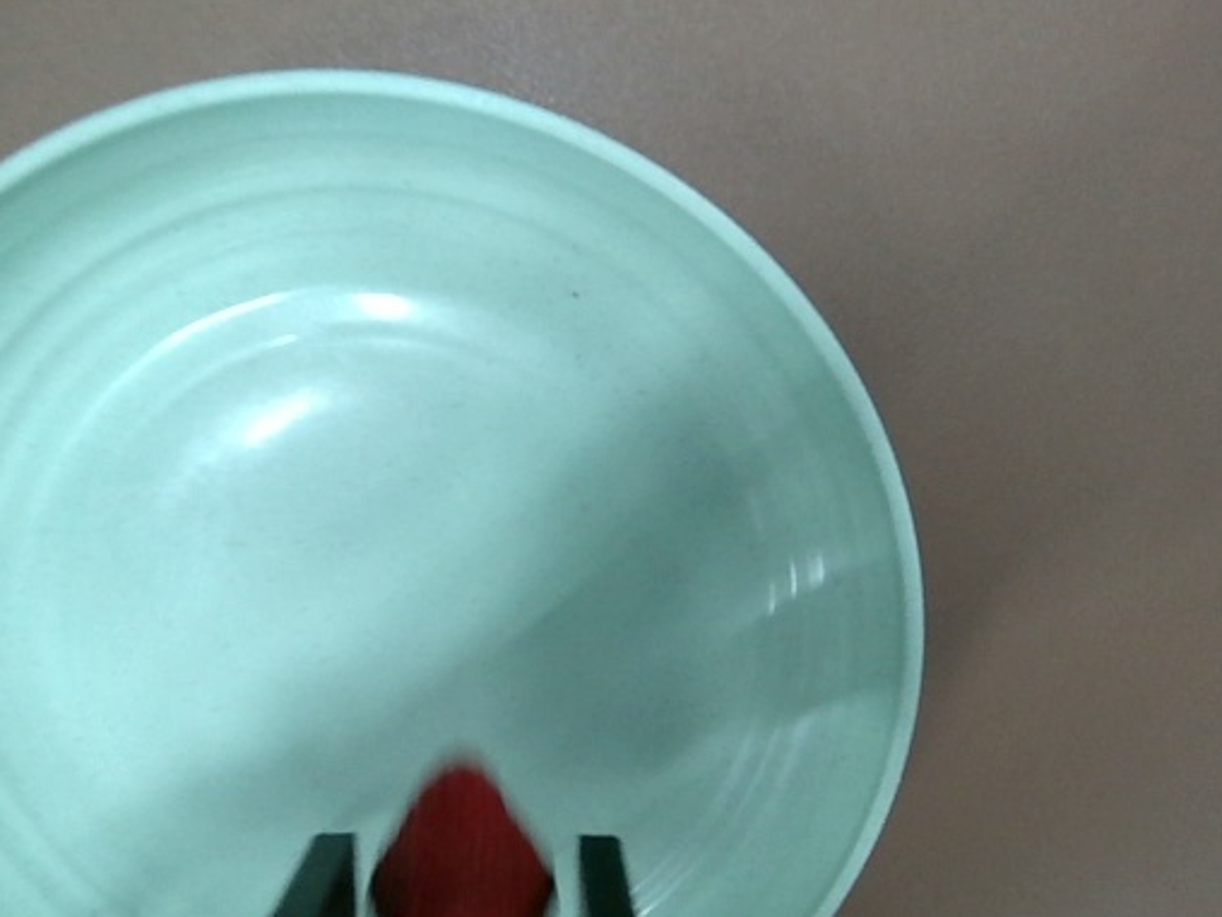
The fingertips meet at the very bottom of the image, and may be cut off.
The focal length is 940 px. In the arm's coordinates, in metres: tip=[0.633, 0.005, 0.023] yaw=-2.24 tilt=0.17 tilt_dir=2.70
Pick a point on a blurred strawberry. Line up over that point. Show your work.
Blurred strawberry: pixel (463, 884)
Going straight down, the gripper lands at: (463, 887)
Offset right in the picture: about 0.000 m
Offset up in the picture: about 0.009 m
Picture right, in the arm's axes = (cos(yaw), sin(yaw)) = (cos(-2.24), sin(-2.24)) = (-0.620, -0.784)
Picture up, in the arm's axes = (-sin(yaw), cos(yaw)) = (0.784, -0.620)
Move = offset right * picture right + offset up * picture up = 0.000 * (-0.620, -0.784) + 0.009 * (0.784, -0.620) = (0.007, -0.006) m
Goal = tip + move = (0.633, 0.005) + (0.007, -0.006) = (0.640, -0.001) m
Distance to move = sqrt(0.007^2 + (-0.006)^2) = 0.009 m
Lined up to begin with (within 0.02 m)? 0.009 < 0.02, so yes
